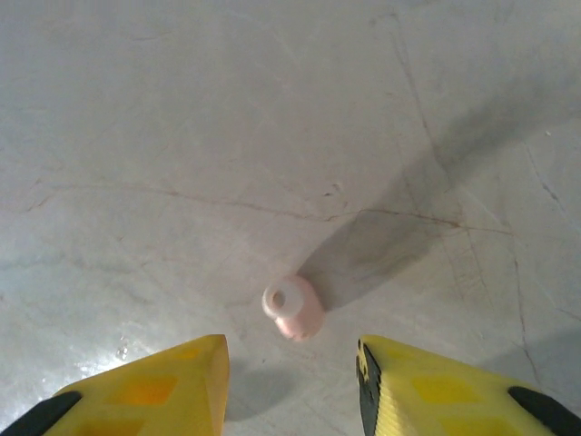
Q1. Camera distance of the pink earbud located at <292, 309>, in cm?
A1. Roughly 12.1 cm from the viewpoint.

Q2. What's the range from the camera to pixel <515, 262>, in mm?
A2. It's about 96 mm away.

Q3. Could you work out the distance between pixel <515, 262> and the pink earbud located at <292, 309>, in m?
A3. roughly 0.068 m

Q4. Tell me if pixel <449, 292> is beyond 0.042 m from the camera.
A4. yes

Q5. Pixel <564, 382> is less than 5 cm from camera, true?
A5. no

